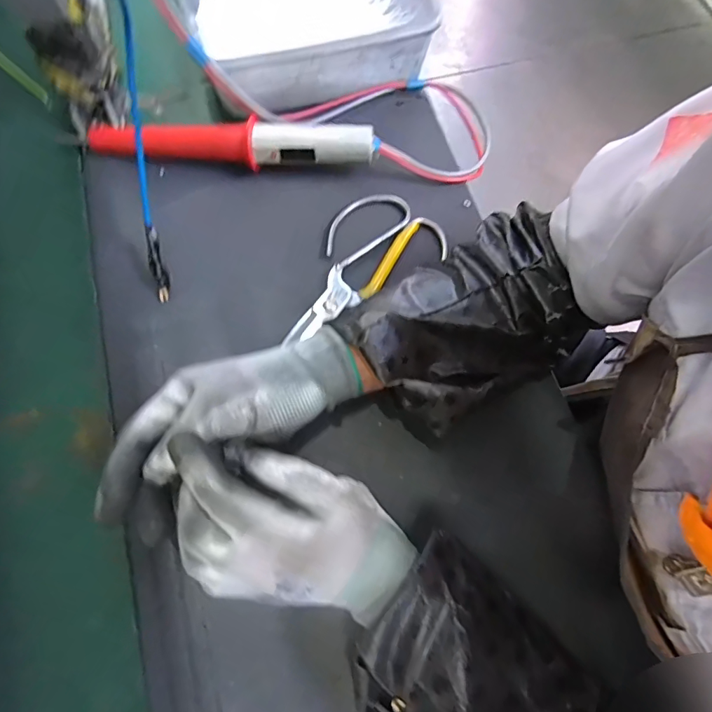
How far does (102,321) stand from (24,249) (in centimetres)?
11.4

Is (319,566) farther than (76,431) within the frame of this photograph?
No

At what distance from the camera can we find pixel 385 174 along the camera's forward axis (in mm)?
412

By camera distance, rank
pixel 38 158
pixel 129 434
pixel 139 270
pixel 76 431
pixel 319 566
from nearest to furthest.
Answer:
pixel 319 566 < pixel 129 434 < pixel 76 431 < pixel 139 270 < pixel 38 158

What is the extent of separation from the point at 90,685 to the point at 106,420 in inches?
6.70

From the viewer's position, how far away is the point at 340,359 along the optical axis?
296mm

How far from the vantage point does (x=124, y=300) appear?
14.44 inches

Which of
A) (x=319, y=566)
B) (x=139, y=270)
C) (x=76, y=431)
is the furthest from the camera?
(x=139, y=270)

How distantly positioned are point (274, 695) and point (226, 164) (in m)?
0.42

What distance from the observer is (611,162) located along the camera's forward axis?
0.863 feet

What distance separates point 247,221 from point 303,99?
0.15 meters

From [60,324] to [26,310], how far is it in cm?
3.6

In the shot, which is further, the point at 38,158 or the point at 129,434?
the point at 38,158

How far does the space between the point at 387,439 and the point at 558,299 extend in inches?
6.27

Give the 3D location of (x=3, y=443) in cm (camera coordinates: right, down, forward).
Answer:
(-25.9, 6.4, 32.4)

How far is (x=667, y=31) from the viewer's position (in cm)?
157.6

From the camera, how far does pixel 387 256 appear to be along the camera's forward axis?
38.4 centimetres

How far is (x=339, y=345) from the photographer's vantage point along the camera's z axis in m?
0.29

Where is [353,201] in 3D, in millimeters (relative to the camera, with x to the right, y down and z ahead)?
(-2, -142, 405)

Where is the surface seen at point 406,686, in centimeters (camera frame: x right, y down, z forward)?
(2.7, 17.8, 23.8)

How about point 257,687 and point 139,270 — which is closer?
point 257,687

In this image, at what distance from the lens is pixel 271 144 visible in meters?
0.39

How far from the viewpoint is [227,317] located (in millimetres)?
369
